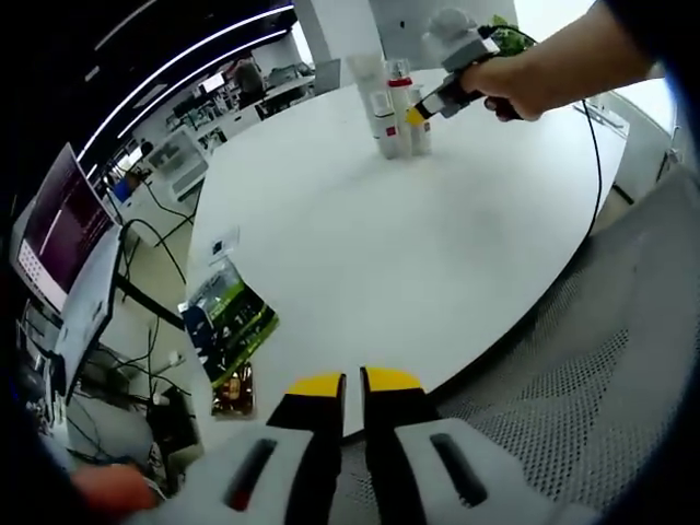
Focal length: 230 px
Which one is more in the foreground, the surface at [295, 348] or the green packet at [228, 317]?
Of the surface at [295, 348] and the green packet at [228, 317], the one in front from the camera's view is the surface at [295, 348].
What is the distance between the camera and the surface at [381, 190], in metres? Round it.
The camera sees the surface at [381, 190] at a depth of 0.32 metres.
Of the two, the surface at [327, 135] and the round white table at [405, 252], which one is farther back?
From the camera's viewpoint, the farther of the surface at [327, 135] and the round white table at [405, 252] is the surface at [327, 135].
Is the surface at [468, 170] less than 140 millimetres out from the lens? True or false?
false
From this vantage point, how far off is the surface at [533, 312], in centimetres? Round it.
Looking through the camera, the surface at [533, 312] is about 17 centimetres away.
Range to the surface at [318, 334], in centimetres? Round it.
The surface at [318, 334] is at a depth of 21 centimetres.
